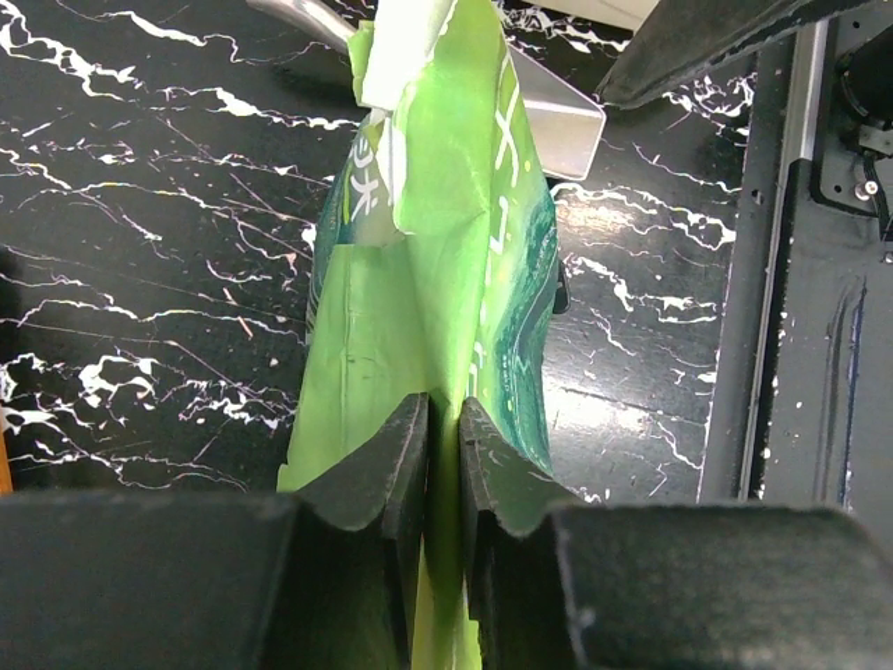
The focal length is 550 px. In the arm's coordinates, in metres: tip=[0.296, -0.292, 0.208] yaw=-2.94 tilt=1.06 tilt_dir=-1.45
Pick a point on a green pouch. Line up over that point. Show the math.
Green pouch: pixel (436, 264)
Spot straight below the gripper: (441, 410)
Gap right in the picture ≈ -0.004 m
Gap up in the picture ≈ 0.036 m
Picture right, in the arm's axes = (cos(yaw), sin(yaw)) = (cos(-2.94), sin(-2.94)) = (-0.980, -0.200)
Picture up, in the arm's axes = (-sin(yaw), cos(yaw)) = (0.200, -0.980)
Move = gap right × picture right + gap up × picture up = -0.004 × (-0.980, -0.200) + 0.036 × (0.200, -0.980) = (0.011, -0.034) m
New position = tip + move = (0.296, -0.292) + (0.011, -0.034) = (0.307, -0.326) m
Distance to move = √(0.011² + (-0.034)²) = 0.036 m
Lined up before the move (within 0.02 m)? 0.036 ≥ 0.02, so no
